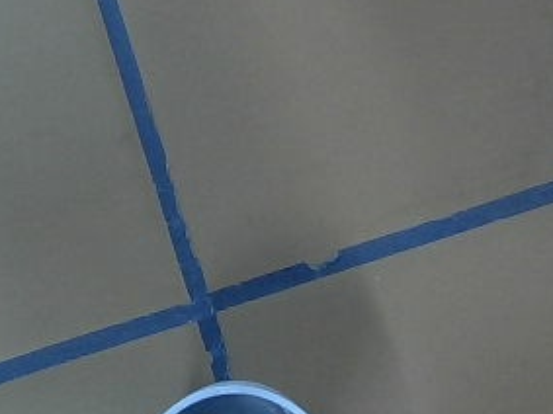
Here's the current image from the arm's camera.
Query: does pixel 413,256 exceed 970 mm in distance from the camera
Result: No.
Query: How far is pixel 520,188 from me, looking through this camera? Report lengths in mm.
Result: 455 mm.
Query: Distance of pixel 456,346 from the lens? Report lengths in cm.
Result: 44.8 cm.
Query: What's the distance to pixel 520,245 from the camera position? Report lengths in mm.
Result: 453 mm.
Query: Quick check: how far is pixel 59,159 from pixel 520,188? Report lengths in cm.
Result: 22.7 cm.
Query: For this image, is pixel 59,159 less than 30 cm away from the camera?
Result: No.
